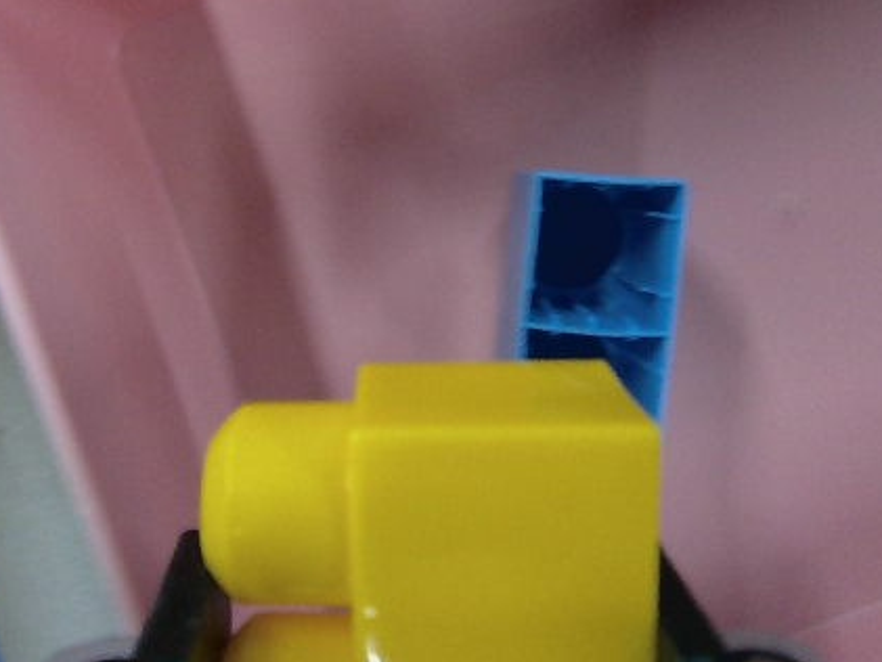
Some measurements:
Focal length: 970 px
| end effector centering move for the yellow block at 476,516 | right 0.5 cm / up 2.1 cm |
